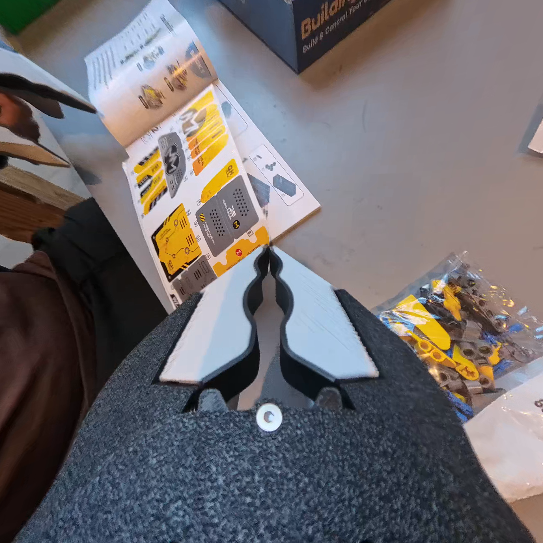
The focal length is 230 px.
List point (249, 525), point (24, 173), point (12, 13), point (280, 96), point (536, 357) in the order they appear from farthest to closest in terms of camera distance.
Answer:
point (24, 173), point (12, 13), point (280, 96), point (536, 357), point (249, 525)

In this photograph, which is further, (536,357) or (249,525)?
(536,357)

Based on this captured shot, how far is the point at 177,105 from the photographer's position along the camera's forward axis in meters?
0.244

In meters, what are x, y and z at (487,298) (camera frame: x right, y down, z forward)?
(0.141, 0.018, 0.148)

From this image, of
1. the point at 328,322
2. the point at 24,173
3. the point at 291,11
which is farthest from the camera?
the point at 24,173

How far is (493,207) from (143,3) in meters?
0.470

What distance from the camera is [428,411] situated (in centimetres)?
5.7

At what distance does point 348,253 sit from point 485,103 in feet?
0.564

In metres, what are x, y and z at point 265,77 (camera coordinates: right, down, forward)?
(-0.006, -0.205, 0.241)

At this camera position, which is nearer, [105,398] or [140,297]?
[105,398]

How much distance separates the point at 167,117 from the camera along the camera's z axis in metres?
0.248

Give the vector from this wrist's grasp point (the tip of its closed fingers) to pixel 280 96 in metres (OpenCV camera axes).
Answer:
(0.010, -0.165, 0.080)

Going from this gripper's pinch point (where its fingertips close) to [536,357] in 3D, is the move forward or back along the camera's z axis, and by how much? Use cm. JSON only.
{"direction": "back", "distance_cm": 2.1}

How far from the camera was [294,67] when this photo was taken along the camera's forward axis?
0.756 ft

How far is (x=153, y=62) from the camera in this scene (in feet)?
0.745

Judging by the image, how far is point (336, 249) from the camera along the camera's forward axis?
0.641ft

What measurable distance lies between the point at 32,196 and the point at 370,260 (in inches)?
41.65

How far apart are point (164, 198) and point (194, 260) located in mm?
73

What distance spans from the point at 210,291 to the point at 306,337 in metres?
0.045

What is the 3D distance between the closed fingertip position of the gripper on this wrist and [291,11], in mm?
199

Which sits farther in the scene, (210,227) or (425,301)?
(210,227)

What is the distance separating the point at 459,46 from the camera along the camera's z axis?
0.207m

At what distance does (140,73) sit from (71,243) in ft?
0.947

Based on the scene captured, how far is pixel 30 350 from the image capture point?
0.255m

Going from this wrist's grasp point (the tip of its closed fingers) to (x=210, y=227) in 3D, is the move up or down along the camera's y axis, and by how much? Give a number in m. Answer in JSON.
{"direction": "up", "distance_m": 0.027}

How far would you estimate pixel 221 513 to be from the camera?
0.039 m

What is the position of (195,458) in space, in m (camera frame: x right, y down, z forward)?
(-0.015, 0.037, 0.045)
